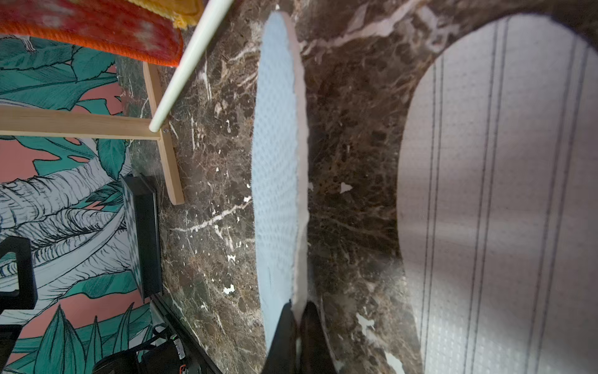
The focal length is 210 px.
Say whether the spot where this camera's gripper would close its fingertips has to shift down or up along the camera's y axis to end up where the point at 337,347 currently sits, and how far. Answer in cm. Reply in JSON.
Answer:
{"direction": "down", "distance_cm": 5.1}

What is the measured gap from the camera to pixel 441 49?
88 mm

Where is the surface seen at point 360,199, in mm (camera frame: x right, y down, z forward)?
(37, 4, 122)

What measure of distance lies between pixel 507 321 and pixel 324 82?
0.137m

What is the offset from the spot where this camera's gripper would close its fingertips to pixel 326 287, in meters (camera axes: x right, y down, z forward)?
(0.021, 0.012, 0.052)

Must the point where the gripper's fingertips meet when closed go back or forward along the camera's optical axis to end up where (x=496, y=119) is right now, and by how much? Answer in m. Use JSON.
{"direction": "back", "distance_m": 0.017}

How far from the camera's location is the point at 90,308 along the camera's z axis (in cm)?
53.9

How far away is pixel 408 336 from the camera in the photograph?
0.113m

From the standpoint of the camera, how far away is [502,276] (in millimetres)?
84

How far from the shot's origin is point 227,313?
26.7cm

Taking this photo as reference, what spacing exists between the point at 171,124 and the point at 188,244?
0.566 ft

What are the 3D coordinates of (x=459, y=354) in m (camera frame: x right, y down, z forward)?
(0.076, 0.070, 0.096)

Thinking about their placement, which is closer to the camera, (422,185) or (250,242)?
(422,185)

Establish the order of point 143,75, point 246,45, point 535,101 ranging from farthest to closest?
point 143,75 > point 246,45 > point 535,101

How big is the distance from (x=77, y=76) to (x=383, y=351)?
2.608 ft

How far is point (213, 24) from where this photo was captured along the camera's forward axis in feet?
0.551

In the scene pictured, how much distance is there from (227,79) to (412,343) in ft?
0.767

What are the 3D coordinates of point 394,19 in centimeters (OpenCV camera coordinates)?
(4.6, -7.6, 9.9)

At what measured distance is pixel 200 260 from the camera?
306 millimetres

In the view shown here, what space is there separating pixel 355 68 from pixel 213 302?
0.312 meters

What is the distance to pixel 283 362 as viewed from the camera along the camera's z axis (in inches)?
2.43

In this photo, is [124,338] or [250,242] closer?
[250,242]

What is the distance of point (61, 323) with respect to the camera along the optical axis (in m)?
0.504

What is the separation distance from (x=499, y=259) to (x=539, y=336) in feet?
0.092

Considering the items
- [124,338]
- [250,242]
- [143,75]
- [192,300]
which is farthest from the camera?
[124,338]

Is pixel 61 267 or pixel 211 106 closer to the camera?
pixel 211 106

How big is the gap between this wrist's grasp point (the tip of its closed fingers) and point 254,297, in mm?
138
